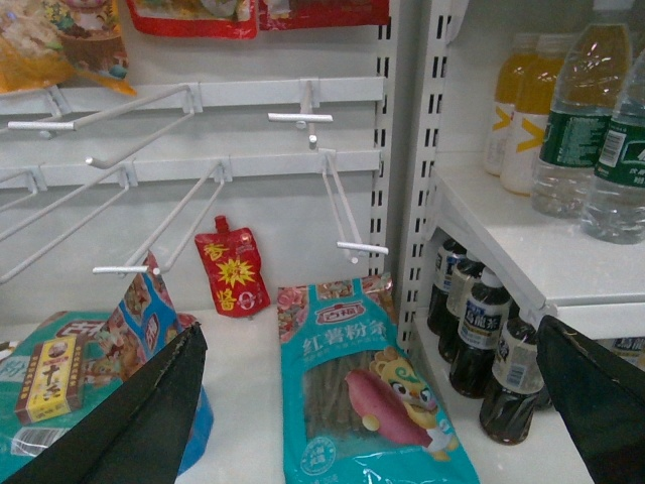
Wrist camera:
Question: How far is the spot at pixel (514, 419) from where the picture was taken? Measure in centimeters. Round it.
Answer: 51 cm.

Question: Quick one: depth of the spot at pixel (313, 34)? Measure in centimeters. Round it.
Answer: 52 cm.

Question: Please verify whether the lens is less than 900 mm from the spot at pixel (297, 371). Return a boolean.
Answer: True

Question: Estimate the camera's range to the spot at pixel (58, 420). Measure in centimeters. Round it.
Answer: 45 cm.

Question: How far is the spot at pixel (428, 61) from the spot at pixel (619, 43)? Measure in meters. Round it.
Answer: 0.23 m.

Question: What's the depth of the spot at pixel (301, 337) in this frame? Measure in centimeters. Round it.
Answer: 61 cm.

